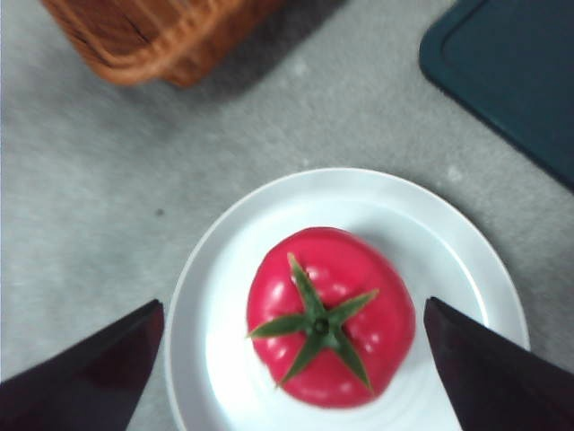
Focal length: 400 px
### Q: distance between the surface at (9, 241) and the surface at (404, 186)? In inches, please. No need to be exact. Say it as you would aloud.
Eleven inches

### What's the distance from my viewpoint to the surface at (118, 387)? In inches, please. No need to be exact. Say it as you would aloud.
Four inches

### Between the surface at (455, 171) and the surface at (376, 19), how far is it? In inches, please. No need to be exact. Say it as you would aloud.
Five inches

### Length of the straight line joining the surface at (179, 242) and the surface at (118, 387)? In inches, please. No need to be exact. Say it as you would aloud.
Seven inches

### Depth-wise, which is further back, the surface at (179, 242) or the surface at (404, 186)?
The surface at (179, 242)

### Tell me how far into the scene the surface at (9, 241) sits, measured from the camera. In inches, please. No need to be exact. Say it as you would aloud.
Twelve inches

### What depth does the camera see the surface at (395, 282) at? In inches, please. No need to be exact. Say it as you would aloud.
Seven inches

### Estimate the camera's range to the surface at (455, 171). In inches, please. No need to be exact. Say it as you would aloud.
Nine inches

